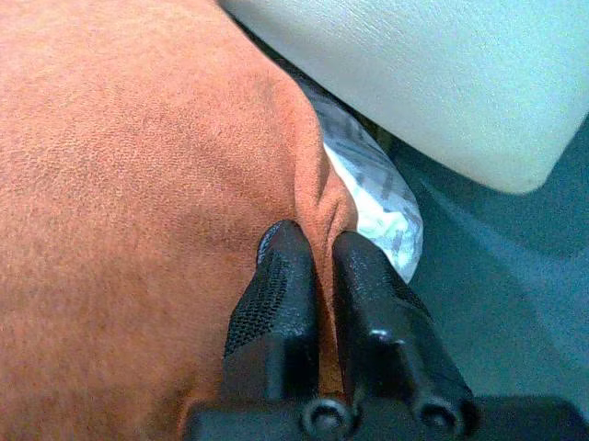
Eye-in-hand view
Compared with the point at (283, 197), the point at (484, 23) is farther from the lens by 38 mm.
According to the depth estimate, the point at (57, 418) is 72 mm from the camera.
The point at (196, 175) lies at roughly 95 mm from the camera.
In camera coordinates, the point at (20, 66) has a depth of 100 mm.
